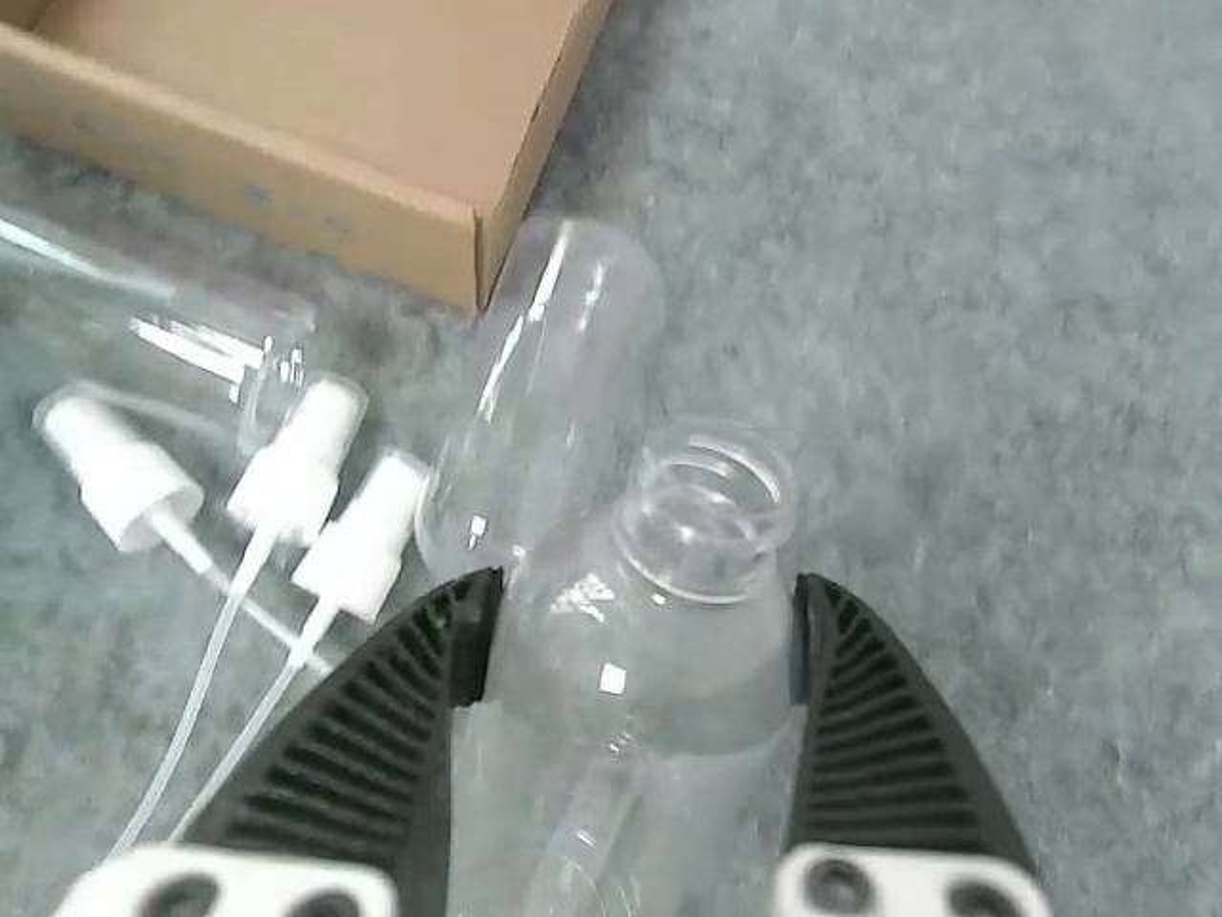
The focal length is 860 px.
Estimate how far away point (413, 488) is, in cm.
23.9
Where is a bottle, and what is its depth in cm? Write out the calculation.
Position in the image: (566, 335)
Edge pixels: (474, 387), (631, 438)
Span in pixels = √((631 - 474)² + (438 - 387)²) = 165 px
Actual span ≈ 4.8 cm
Depth = focal length × actual span / span in pixels = 860 × 4.8 / 165 = 25.0 cm
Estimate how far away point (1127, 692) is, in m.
0.25
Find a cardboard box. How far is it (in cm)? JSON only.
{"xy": [371, 132], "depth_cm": 26.3}
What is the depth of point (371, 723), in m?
0.10
